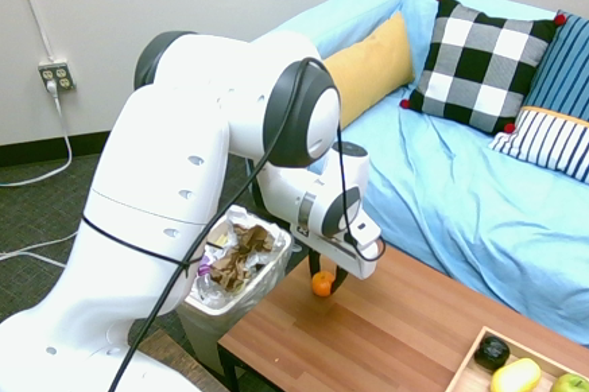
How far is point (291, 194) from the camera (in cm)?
90.8
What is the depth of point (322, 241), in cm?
108.8
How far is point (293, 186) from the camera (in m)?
0.909
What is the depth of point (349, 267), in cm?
106.8
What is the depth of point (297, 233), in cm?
113.2
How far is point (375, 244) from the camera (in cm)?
103.6
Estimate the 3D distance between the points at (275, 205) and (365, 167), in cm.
17.5
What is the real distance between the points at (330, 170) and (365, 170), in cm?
7.4
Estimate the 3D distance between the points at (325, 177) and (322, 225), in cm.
8.4
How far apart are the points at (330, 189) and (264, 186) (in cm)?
11.1
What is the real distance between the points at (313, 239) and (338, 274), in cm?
9.0
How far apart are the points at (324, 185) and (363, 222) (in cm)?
15.8
